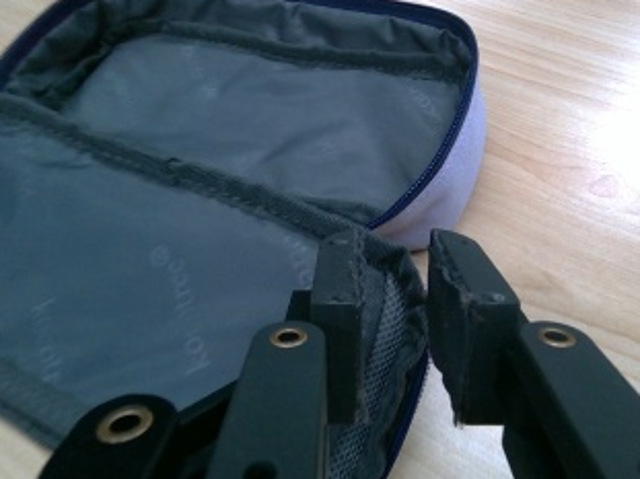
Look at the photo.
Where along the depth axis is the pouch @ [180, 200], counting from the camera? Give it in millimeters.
Depth: 180 millimeters.
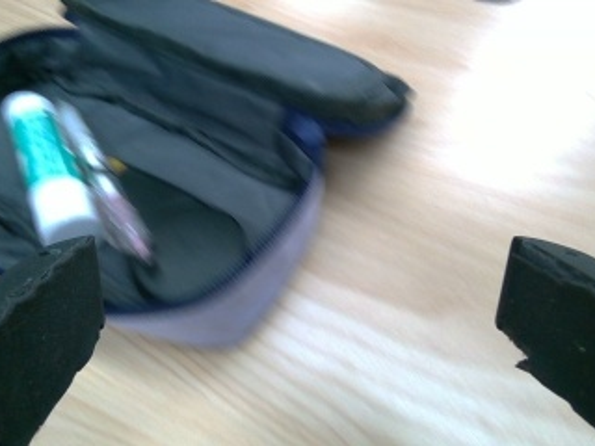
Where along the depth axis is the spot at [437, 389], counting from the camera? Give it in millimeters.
Depth: 158 millimeters.
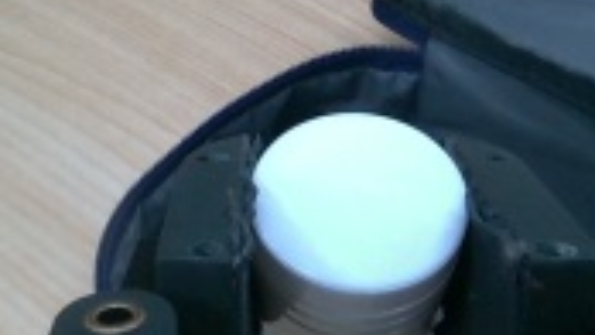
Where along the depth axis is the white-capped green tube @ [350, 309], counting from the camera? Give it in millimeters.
Depth: 84 millimeters.
